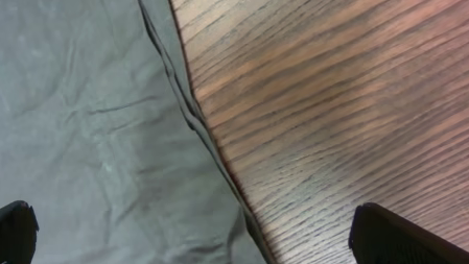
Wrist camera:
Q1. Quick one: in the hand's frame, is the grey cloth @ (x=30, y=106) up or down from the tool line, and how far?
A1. 2.3 cm down

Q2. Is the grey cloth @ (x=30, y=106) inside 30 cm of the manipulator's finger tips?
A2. yes

